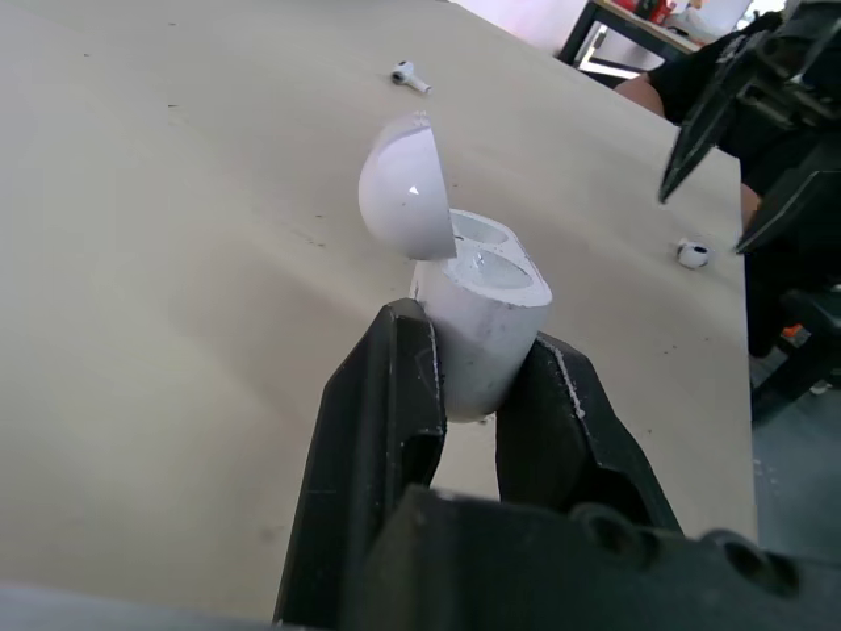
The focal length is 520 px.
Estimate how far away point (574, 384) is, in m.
0.072
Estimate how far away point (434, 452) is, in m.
0.064
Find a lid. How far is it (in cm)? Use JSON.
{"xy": [404, 204], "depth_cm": 7.6}
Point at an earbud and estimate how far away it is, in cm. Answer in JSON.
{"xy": [404, 75], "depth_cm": 33.6}
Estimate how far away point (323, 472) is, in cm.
6.2
